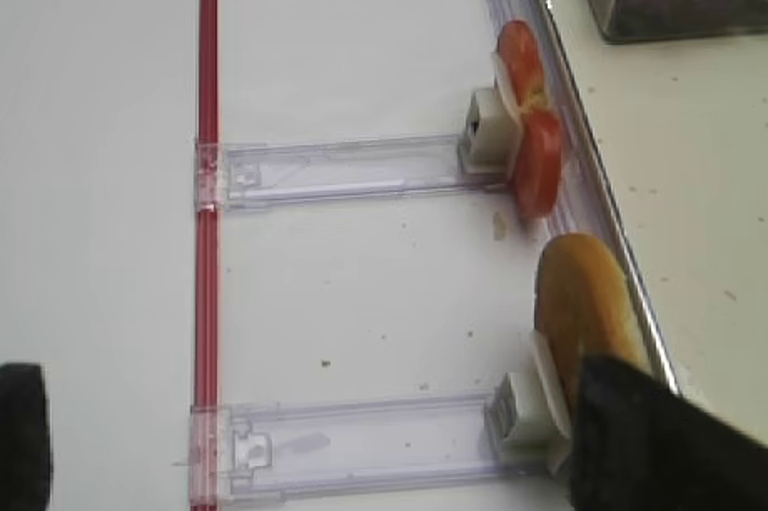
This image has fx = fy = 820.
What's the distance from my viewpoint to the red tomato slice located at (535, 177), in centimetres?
I'd estimate 34.8cm.

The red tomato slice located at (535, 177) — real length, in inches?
I make the red tomato slice located at (535, 177) about 1.9in.

